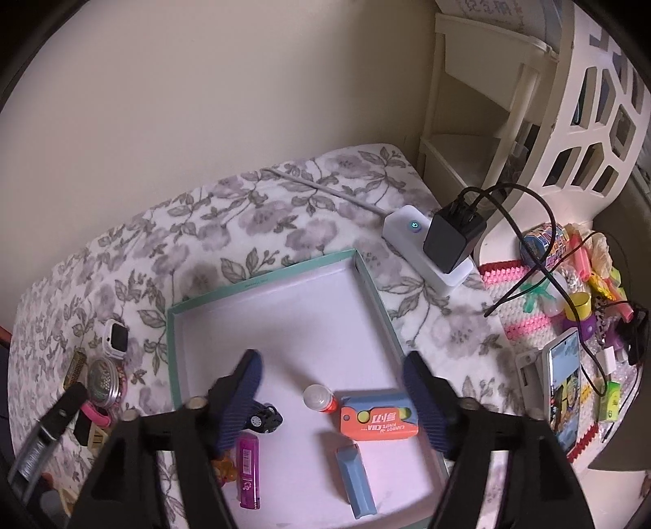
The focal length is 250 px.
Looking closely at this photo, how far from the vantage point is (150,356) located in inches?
9.86

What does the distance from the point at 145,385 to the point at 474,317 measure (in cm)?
40.5

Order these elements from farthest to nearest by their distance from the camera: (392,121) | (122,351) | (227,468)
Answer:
(392,121)
(122,351)
(227,468)

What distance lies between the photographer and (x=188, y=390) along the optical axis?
229 mm

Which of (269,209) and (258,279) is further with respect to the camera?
(269,209)

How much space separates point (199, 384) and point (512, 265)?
1.405ft

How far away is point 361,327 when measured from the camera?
0.836ft

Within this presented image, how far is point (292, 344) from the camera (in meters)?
0.250

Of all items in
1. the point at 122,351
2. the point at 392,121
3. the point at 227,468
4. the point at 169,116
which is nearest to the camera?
the point at 227,468

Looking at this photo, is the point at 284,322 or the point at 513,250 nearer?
the point at 284,322

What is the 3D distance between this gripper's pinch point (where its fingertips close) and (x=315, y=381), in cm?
11.7

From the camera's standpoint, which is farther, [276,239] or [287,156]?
[287,156]

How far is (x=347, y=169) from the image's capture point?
377mm

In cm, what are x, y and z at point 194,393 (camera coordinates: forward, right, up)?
(22.8, -14.8, -11.7)

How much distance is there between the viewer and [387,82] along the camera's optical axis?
321 millimetres

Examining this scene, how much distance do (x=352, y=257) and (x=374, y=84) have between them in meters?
0.322

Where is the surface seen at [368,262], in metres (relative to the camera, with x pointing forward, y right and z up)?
(0.292, 0.045, 0.028)

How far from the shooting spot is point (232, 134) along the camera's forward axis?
1.123ft

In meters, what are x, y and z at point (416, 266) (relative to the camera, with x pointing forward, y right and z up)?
(0.278, 0.099, 0.024)

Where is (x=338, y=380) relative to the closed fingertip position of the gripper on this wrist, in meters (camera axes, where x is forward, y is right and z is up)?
(0.101, 0.007, -0.054)

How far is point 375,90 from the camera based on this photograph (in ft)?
1.094

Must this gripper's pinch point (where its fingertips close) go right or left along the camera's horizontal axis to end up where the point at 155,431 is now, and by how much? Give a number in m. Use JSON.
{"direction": "left", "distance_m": 0.060}

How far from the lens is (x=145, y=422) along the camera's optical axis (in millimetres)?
61

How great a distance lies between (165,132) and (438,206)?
0.458m

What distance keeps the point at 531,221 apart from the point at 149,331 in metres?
0.549

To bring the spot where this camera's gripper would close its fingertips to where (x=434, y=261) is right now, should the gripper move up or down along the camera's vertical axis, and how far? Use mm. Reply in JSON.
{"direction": "up", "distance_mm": 63}

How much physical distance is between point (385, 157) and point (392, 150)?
0.030 meters
